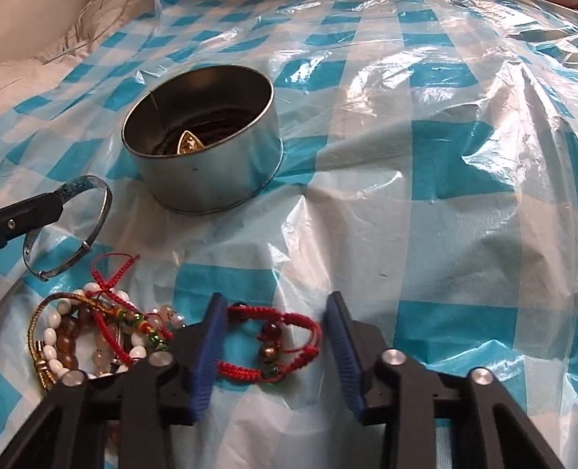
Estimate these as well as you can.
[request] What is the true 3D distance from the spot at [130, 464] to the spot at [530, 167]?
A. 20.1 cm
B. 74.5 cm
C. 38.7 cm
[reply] A
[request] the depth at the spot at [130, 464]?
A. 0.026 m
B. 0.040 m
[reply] B
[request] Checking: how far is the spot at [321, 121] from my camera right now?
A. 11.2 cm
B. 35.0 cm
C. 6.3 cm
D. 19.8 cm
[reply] D
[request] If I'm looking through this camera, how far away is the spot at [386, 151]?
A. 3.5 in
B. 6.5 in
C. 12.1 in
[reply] B
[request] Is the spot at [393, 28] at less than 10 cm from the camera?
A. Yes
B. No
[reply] B
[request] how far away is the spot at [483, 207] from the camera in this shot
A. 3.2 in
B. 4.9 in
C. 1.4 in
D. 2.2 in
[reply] B
